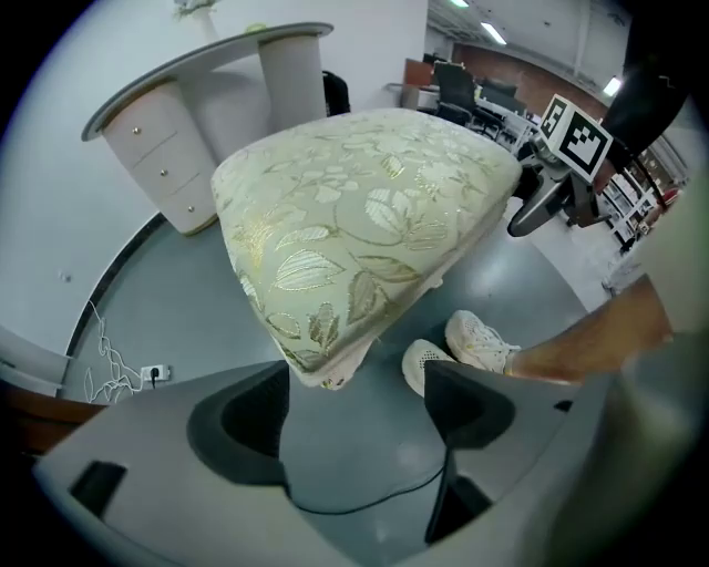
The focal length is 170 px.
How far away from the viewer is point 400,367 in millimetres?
443

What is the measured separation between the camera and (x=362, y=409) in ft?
1.258

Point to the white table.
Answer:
[212, 66]

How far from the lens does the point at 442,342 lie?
47.9cm

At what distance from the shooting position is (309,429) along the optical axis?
35.6 cm

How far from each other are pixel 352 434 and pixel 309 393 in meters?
0.162

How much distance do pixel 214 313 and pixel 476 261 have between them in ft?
3.482

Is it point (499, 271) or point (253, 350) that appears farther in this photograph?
point (499, 271)

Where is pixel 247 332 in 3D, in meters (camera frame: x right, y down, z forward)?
(-0.353, 0.168, 0.468)

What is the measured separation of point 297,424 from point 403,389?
12.31 inches

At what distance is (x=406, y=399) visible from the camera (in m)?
0.397

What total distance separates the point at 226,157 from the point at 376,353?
1.524 m

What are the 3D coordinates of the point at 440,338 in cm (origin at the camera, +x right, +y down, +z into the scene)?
(26.3, 18.4, 48.6)

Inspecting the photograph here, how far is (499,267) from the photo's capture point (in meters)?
0.612

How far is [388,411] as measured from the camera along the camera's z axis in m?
0.381

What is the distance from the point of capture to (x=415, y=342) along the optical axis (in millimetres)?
414

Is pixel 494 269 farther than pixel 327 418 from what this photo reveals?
Yes
